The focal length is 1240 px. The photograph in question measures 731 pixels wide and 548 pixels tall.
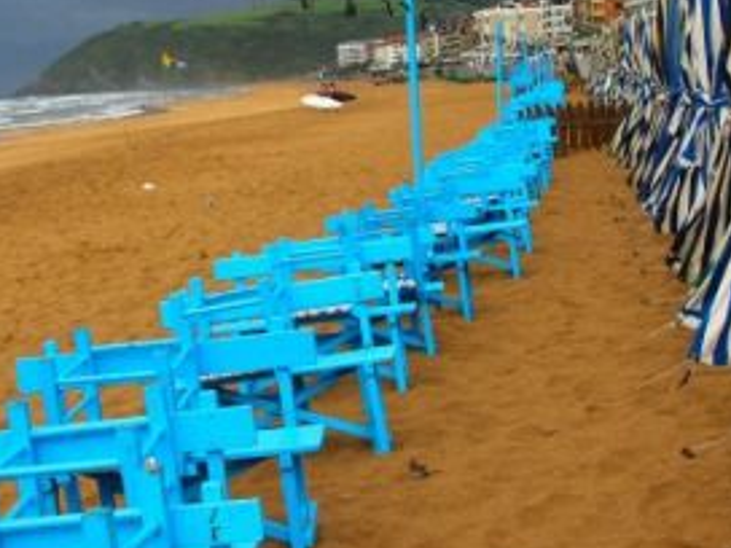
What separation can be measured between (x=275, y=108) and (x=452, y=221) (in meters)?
41.2

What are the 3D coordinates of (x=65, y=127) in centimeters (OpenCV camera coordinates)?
(-1143, -558, 4645)

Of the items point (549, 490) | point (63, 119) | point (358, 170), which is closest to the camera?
point (549, 490)

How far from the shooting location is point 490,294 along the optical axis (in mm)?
8595

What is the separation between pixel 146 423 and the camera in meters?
3.35

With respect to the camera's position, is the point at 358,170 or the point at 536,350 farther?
the point at 358,170

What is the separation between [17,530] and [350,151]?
19903 millimetres

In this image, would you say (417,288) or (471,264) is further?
(471,264)

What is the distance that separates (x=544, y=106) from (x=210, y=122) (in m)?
19.4

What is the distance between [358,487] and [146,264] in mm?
6350

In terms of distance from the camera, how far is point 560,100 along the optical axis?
932 inches

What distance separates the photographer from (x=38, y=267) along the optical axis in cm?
1153

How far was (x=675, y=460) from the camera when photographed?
5.05 metres

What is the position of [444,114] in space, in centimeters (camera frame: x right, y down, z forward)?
(242, -490, 3768)

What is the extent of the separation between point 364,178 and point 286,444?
13562 mm

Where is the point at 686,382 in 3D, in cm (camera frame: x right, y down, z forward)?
(151, 50, 597)

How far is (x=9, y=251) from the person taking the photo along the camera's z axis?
41.9 feet

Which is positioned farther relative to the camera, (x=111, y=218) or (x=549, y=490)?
(x=111, y=218)

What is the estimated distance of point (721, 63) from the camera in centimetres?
778

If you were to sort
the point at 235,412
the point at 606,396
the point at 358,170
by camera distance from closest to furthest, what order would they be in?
the point at 235,412
the point at 606,396
the point at 358,170

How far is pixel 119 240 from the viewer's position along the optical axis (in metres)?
12.7

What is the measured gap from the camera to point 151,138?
106 ft

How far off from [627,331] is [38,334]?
4.06 meters
